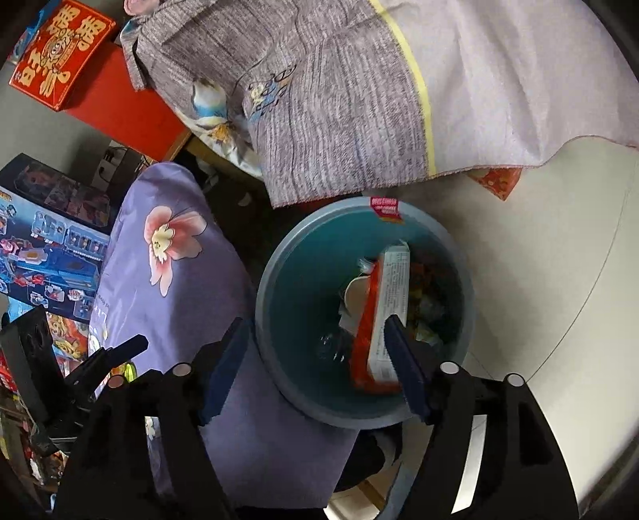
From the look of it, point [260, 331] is 10 inches from the camera.
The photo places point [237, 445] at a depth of 7 inches.
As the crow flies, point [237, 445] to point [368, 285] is 10 inches.
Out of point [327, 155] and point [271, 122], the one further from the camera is point [271, 122].
